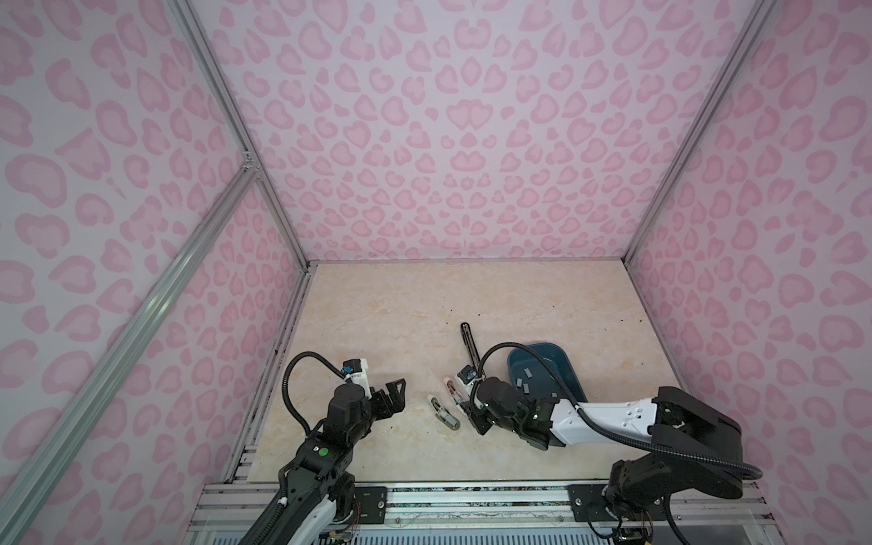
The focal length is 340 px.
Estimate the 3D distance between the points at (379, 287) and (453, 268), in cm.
26.8
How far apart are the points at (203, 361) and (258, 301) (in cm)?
25.9
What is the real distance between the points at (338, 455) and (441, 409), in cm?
32.6
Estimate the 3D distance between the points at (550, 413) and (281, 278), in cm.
95.1
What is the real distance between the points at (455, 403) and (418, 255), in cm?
57.5
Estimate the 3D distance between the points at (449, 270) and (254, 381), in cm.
69.8
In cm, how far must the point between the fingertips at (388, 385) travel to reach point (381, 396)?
11.3
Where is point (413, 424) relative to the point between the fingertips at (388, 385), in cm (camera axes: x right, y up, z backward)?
5.9, -10.8, -2.9
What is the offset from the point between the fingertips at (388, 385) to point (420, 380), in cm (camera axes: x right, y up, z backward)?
7.1, -1.5, -10.5
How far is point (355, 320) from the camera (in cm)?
107.6
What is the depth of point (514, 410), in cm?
64.2
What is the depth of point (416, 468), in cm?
80.4
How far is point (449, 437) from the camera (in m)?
0.84
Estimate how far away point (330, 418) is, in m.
0.62
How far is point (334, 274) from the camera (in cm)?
120.3
